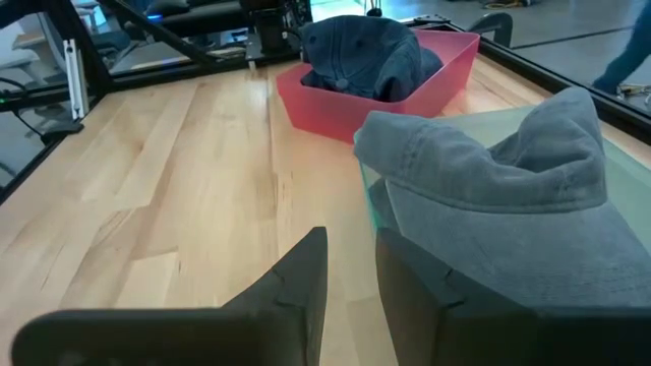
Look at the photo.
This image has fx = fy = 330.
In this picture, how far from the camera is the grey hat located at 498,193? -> approximately 17.9 centimetres
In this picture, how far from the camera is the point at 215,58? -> approximately 68.7 centimetres
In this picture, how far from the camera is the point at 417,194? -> approximately 20.7 centimetres
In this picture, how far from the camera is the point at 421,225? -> approximately 19.5 centimetres
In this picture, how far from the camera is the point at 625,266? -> approximately 14.6 centimetres
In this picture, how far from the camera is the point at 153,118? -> approximately 54.3 centimetres
